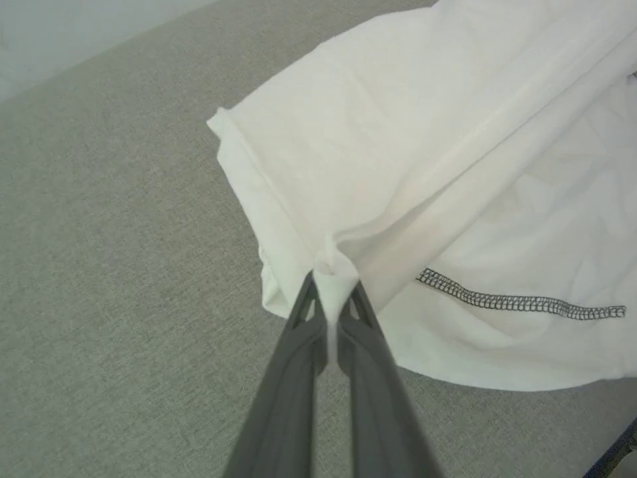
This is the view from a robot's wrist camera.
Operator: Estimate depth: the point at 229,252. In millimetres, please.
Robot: It's roughly 196 millimetres from the lens.
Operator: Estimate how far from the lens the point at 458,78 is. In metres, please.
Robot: I'd estimate 0.197 metres.
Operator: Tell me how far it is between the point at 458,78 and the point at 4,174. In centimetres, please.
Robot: Around 33.3 centimetres.
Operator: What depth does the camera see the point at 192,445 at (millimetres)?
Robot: 156 millimetres.
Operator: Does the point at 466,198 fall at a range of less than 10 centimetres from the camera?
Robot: no
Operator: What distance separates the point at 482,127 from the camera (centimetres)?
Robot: Looks like 16.3 centimetres.
